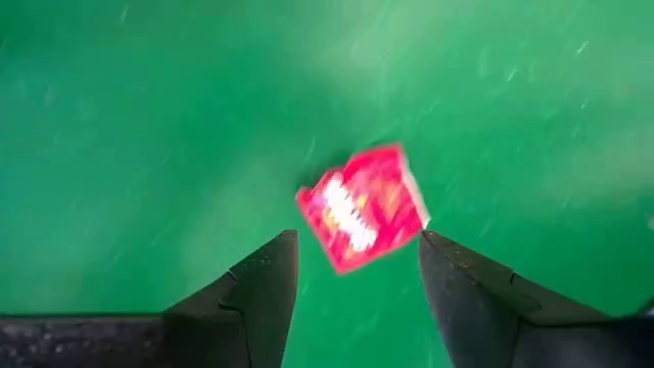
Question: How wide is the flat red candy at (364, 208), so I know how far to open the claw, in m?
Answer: About 0.077 m, judging by the image.

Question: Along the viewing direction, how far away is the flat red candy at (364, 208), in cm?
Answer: The flat red candy at (364, 208) sits about 21.7 cm away.

